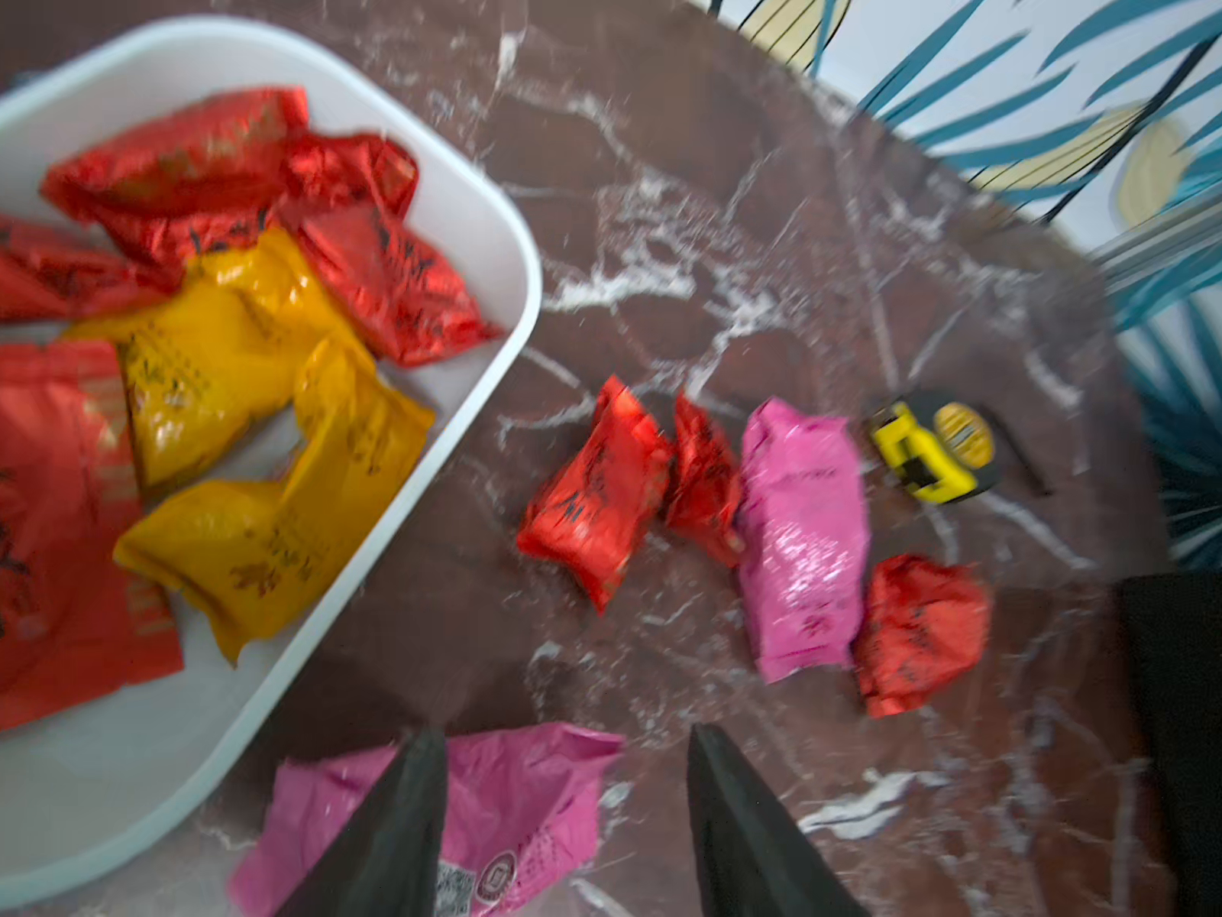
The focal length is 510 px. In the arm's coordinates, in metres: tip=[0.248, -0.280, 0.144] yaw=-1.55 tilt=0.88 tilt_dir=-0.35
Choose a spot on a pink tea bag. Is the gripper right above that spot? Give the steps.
Pink tea bag: at (517, 803)
Spot straight below the gripper: (437, 693)
Error right in the picture ≈ 0.019 m
Error up in the picture ≈ -0.028 m
Picture right, in the arm's axes = (cos(yaw), sin(yaw)) = (cos(-1.55), sin(-1.55)) = (0.021, -1.000)
Picture up, in the arm's axes = (-sin(yaw), cos(yaw)) = (1.000, 0.021)
Move = error right × picture right + error up × picture up = 0.019 × (0.021, -1.000) + (-0.028) × (1.000, 0.021) = (-0.028, -0.020) m
Target = tip + move = (0.248, -0.280) + (-0.028, -0.020) = (0.220, -0.300) m
Distance to move = √((-0.028)² + (-0.020)²) = 0.034 m
Lined up (within 0.02 m)? 0.034 ≥ 0.02, so no
